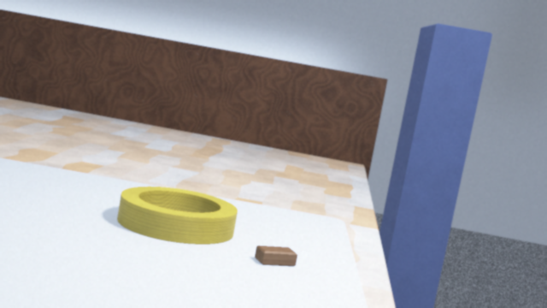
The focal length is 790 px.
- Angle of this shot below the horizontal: 8 deg
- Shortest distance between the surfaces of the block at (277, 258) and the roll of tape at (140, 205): 42 mm
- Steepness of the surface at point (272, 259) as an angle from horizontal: 89 deg
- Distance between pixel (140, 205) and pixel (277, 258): 127 mm
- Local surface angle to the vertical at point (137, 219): 0 deg
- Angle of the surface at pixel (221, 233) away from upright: 0 deg
